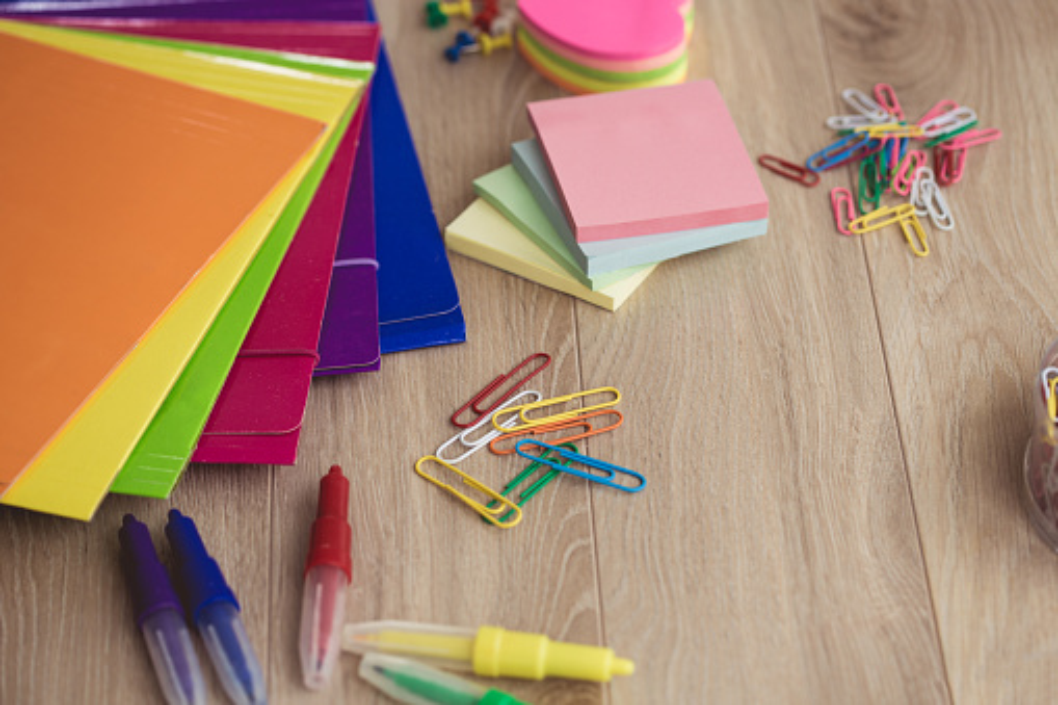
the yellow highlighter width estimate: 1.6 cm
greater camera distance (the yellow highlighter, the yellow sticky note at pixel (526, 256)): the yellow sticky note
the yellow highlighter major axis length: 9.6 cm
direct distance the yellow highlighter at pixel (487, 651)–the yellow sticky note at pixel (526, 256): 17.6 cm
the pink marker pen at pixel (327, 581) z distance from camera: 60.3 cm
